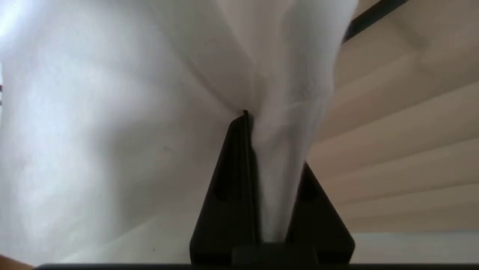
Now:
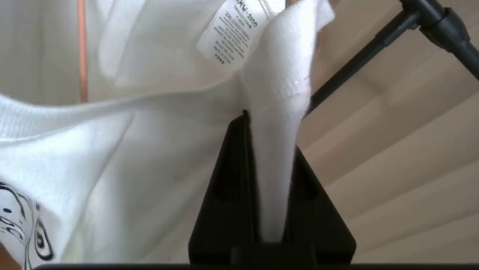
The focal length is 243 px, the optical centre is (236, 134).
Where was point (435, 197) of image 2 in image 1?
[424, 168]
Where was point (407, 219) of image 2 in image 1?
[391, 184]
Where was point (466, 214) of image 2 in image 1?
[448, 187]
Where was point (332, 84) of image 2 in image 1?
[359, 22]
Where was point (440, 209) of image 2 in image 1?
[425, 180]
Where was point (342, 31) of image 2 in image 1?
out of view
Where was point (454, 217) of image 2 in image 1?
[436, 189]
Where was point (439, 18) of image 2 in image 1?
out of view
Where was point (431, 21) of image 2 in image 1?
out of view
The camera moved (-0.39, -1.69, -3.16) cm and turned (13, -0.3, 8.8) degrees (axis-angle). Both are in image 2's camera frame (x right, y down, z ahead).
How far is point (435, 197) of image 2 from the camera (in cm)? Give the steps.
In image 1: (424, 168)
Lens distortion: small
Without the rotation = (424, 168) rotated by (-13, 0.3, -8.8) degrees = (442, 195)
Parallax in x = 442 - 435 = 7 px, too small to triangulate
Depth: about 75.6 cm
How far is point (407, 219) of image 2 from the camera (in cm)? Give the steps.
In image 1: (391, 184)
Lens distortion: small
Without the rotation = (391, 184) rotated by (-13, 0.3, -8.8) degrees = (414, 218)
Parallax in x = 414 - 407 = 7 px, too small to triangulate
Depth: about 83.5 cm
